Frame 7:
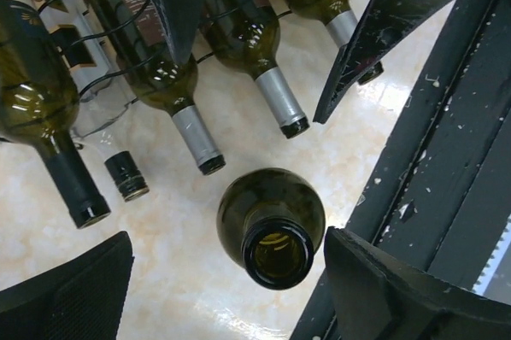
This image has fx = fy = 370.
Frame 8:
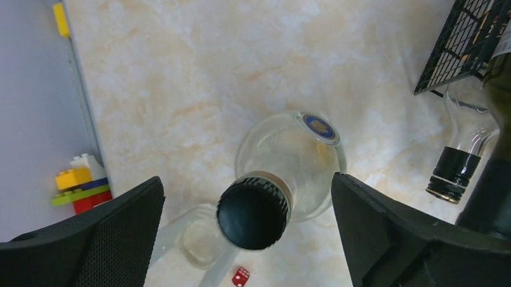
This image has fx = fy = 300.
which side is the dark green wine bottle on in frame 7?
left
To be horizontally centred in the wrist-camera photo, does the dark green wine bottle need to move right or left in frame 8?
left
